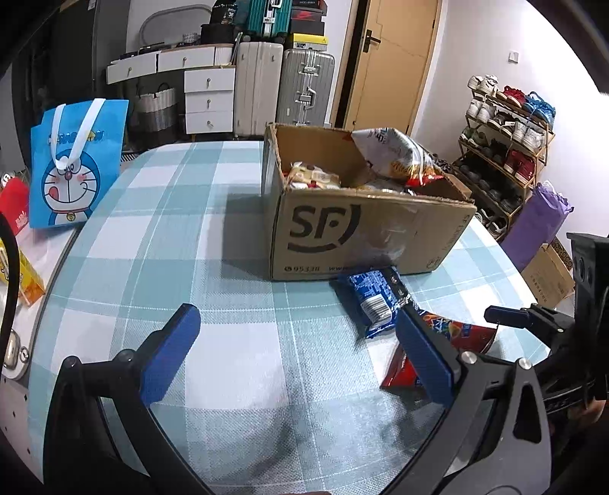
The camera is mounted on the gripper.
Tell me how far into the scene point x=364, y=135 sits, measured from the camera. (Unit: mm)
280 mm.

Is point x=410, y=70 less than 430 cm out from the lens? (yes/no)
Yes.

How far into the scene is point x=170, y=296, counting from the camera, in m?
0.239 m.

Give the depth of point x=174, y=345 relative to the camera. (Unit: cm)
8.2 cm.

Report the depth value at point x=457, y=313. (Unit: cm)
26.8 cm.

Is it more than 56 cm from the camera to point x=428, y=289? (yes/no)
No.

